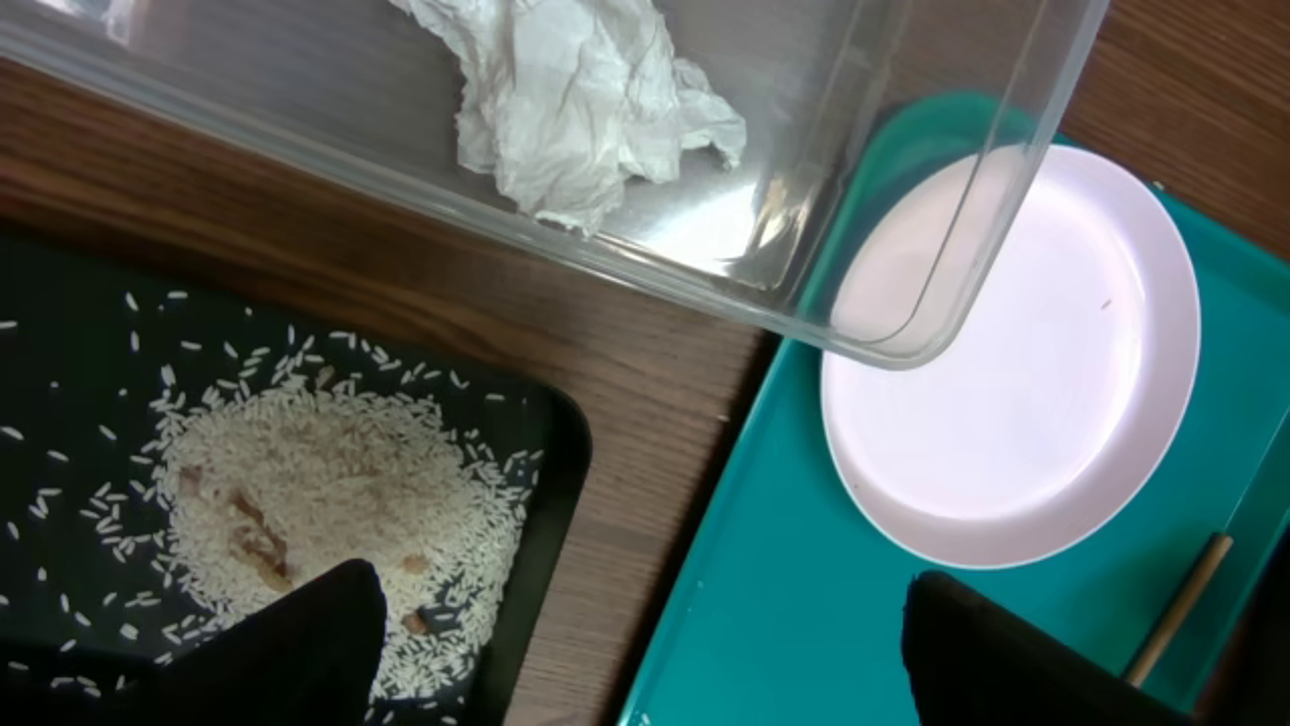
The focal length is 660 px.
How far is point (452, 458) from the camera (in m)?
0.259
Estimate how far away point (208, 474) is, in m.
0.241
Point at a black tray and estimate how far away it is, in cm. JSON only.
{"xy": [65, 349], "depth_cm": 22.6}
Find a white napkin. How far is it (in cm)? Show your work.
Location: (585, 111)
Opposite edges: (458, 131), (669, 41)
Span in pixels = sqrt((669 - 458)^2 + (131 - 41)^2) = 229 px
Physical span ≈ 7.6 cm
Depth = focal length * physical span / span in pixels = 660 * 7.6 / 229 = 21.9 cm
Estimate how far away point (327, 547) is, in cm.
25.4
